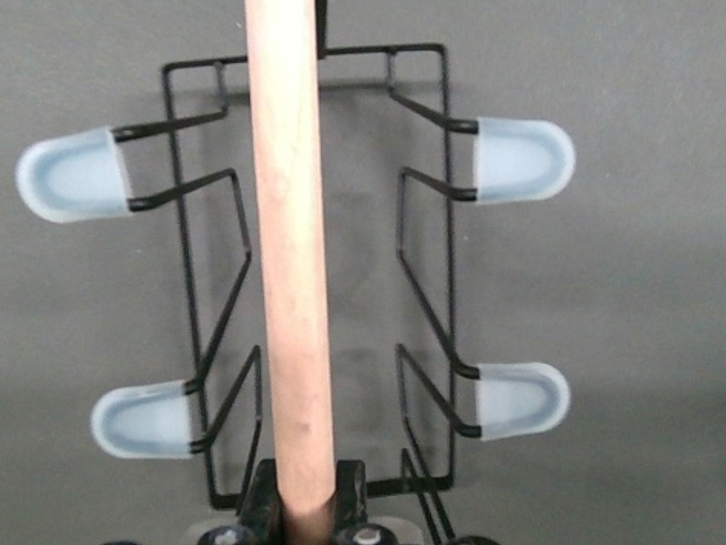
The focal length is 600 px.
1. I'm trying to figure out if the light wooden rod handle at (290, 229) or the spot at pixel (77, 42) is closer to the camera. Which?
The light wooden rod handle at (290, 229).
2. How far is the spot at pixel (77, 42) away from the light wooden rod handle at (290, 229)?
24.5 cm.
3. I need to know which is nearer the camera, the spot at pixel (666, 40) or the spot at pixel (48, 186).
The spot at pixel (48, 186).
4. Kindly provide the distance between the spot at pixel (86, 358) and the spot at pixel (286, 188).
24.4 cm.
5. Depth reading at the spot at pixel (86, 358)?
31.8 cm.
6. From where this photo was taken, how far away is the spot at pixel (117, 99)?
30.8 cm.
